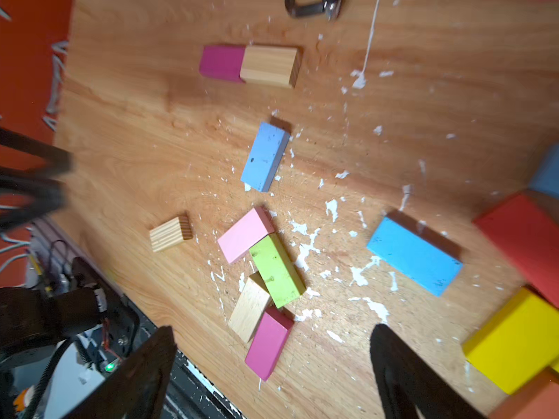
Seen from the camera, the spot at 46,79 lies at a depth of 461 millimetres.
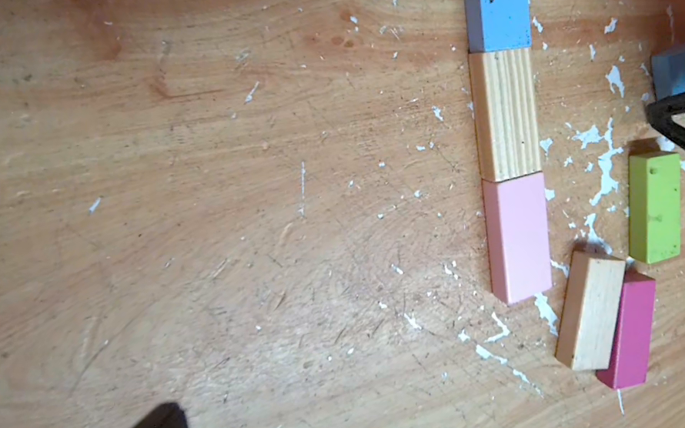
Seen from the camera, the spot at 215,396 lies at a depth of 237 millimetres.
